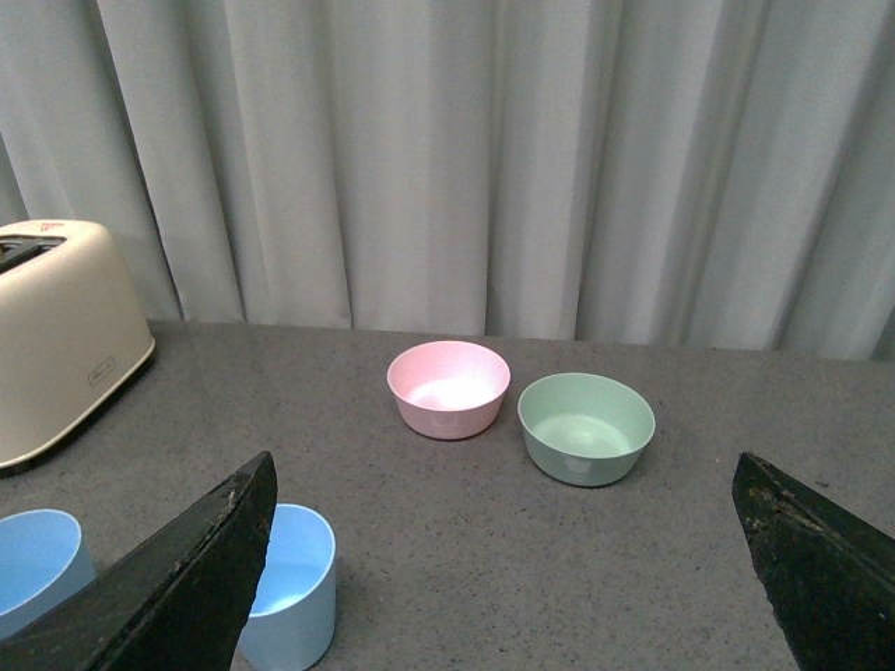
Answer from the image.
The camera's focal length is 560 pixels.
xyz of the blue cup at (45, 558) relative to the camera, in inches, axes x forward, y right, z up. 14.0, -10.2, -5.5
